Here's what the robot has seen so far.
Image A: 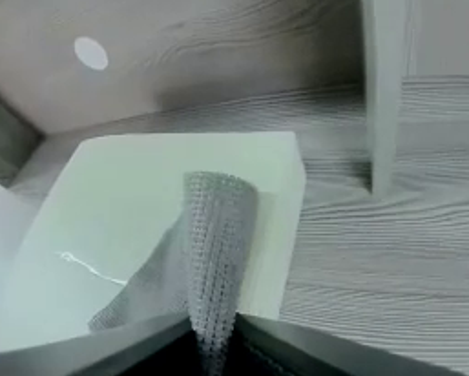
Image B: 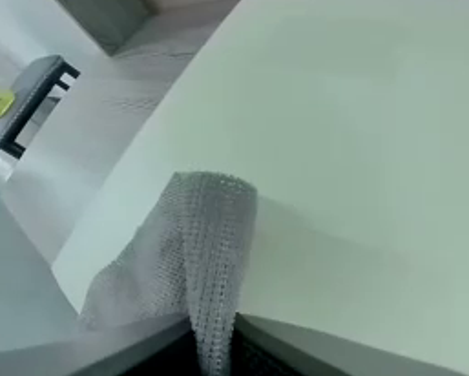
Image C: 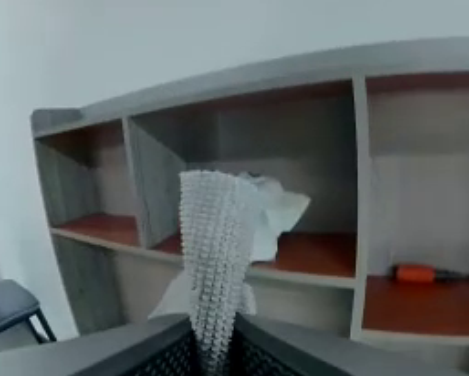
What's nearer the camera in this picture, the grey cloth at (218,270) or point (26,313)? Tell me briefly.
The grey cloth at (218,270) is in front.
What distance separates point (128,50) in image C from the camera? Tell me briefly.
50.0 centimetres, roughly.
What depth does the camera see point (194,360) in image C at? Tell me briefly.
About 9.1 centimetres from the camera.
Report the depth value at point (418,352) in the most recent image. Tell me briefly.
Looks like 37.5 centimetres.
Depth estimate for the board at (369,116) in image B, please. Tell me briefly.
Maybe 13.5 centimetres.
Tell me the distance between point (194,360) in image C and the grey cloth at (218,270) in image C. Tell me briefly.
3.5 centimetres or so.
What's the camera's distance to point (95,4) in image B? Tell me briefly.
Its depth is about 39.2 centimetres.
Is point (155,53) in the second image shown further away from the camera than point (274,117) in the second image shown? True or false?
True.
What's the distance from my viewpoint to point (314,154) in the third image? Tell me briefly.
39.9 centimetres, roughly.
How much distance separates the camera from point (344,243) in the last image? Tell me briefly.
It's about 36.6 centimetres away.
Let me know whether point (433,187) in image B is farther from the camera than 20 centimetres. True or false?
False.
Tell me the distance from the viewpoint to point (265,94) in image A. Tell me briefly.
30.0 centimetres, roughly.
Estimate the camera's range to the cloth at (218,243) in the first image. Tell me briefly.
10.0 centimetres or so.
